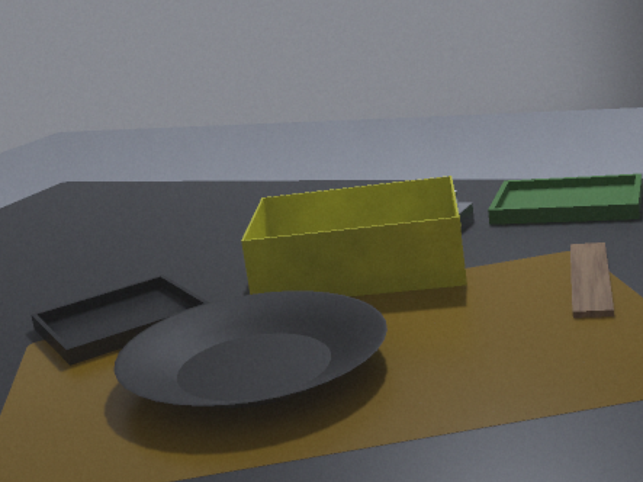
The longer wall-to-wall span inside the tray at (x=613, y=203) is 13.2 centimetres.
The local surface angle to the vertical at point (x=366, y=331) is 63 degrees.
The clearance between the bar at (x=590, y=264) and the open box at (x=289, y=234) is 8.7 centimetres.
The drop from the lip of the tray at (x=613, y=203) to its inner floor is 1.0 centimetres.
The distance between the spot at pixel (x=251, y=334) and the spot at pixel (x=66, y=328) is 19.2 centimetres.
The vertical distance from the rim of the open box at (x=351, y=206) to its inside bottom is 6.0 centimetres.
